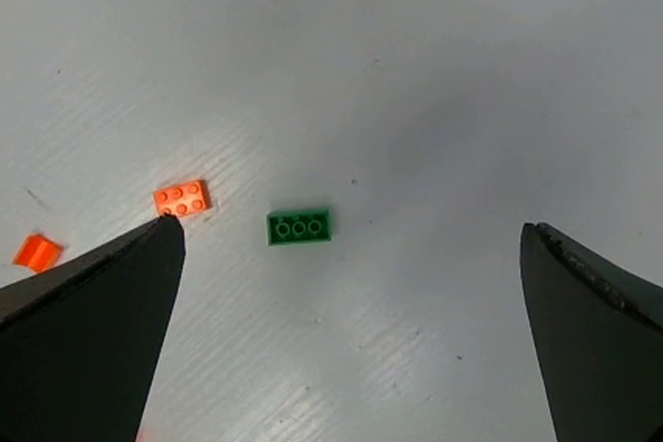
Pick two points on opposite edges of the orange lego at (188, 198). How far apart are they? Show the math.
Actual size ≈ 2.8 cm
Opposite edges: (155, 206), (207, 194)
Size in pixels = sqrt((207 - 155)^2 + (206 - 194)^2) = 53 px
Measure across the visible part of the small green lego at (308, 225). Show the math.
Actual size ≈ 3.2 cm
Opposite edges: (269, 229), (330, 224)
Size in pixels = sqrt((330 - 269)^2 + (229 - 224)^2) = 61 px
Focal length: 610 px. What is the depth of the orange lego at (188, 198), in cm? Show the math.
Distance from the camera = focal length * actual size / size in pixels = 610 * 2.8 / 53 = 32.2 cm
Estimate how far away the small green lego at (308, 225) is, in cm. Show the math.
Distance from the camera = focal length * actual size / size in pixels = 610 * 3.2 / 61 = 32.0 cm
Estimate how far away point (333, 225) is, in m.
0.320
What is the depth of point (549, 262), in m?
0.128
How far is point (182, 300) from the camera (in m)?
0.312
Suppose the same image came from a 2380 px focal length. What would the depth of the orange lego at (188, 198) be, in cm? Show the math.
Distance from the camera = focal length * actual size / size in pixels = 2380 * 2.8 / 53 = 125.7 cm
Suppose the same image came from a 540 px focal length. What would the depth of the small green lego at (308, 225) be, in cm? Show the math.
Distance from the camera = focal length * actual size / size in pixels = 540 * 3.2 / 61 = 28.3 cm
